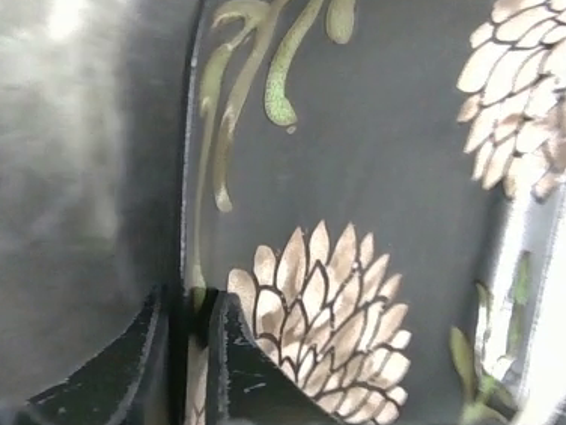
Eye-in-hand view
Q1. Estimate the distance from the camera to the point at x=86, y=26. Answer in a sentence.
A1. From the viewpoint of this photo, the point at x=86, y=26 is 11.8 centimeters away.

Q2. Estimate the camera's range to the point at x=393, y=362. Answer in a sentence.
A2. The distance between the camera and the point at x=393, y=362 comes out to 22.9 centimeters.

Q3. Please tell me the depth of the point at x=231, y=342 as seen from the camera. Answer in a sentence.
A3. The distance between the camera and the point at x=231, y=342 comes out to 10.5 centimeters.

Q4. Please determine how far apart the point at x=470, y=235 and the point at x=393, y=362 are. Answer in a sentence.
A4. The distance of the point at x=470, y=235 from the point at x=393, y=362 is about 5.8 centimeters.

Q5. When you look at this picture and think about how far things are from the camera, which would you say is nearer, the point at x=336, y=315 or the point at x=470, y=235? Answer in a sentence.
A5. When the point at x=336, y=315 and the point at x=470, y=235 are compared by distance to the camera, the closer is the point at x=336, y=315.

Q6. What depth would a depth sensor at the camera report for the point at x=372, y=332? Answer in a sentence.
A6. From the viewpoint of this photo, the point at x=372, y=332 is 21.4 centimeters away.

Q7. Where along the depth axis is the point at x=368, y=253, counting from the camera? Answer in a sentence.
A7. The point at x=368, y=253 lies at roughly 20.0 centimeters from the camera.

